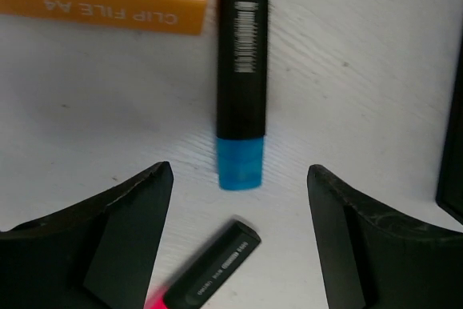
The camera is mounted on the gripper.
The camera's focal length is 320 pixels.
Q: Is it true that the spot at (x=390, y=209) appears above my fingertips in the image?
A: no
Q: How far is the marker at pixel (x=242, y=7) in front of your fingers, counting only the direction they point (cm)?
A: 5.5 cm
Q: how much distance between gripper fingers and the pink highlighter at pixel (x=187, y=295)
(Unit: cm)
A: 10.9 cm
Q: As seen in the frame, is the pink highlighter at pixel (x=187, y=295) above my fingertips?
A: no
